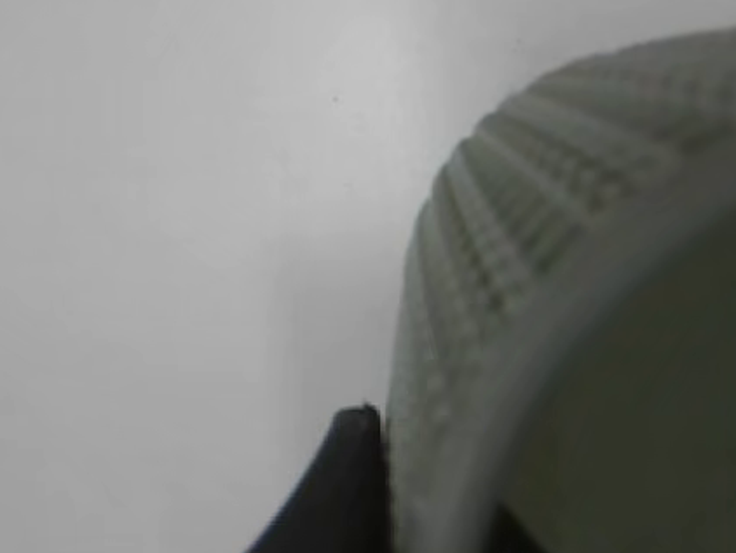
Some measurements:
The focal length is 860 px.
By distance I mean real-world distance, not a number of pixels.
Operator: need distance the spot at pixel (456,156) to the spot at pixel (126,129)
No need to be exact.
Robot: approx. 88 millimetres
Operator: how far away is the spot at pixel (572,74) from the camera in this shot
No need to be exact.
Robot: approx. 211 millimetres
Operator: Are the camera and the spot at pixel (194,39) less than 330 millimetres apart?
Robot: yes
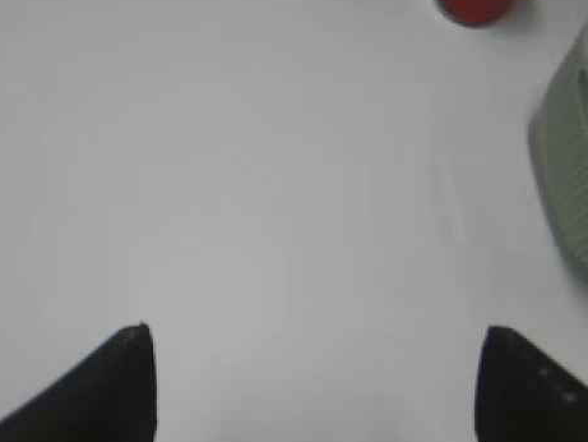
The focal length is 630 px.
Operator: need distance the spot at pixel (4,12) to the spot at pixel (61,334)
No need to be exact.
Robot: approx. 225 millimetres
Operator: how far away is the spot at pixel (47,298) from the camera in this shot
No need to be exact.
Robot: approx. 358 millimetres
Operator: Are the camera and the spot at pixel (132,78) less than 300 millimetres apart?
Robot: no
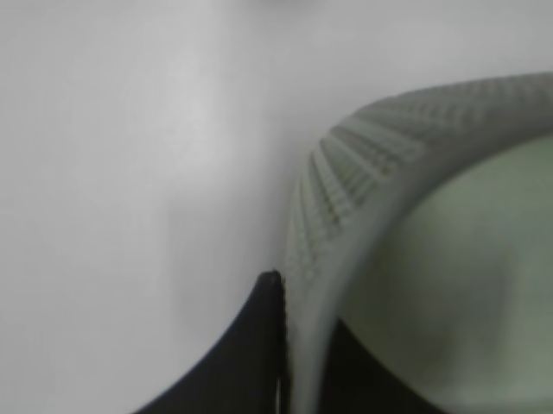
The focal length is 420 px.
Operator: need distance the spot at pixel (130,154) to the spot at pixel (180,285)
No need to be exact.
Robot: approx. 77 millimetres
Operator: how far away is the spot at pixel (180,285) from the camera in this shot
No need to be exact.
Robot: approx. 240 millimetres
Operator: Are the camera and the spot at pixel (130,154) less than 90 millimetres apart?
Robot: no
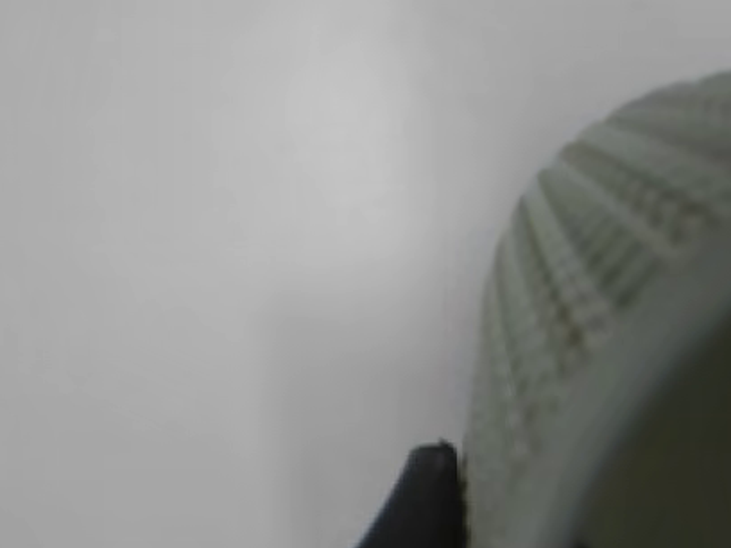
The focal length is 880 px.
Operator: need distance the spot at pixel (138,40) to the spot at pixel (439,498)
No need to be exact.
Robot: approx. 160 millimetres
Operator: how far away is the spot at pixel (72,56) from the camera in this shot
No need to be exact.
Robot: approx. 225 millimetres
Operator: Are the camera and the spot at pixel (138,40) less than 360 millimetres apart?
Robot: yes
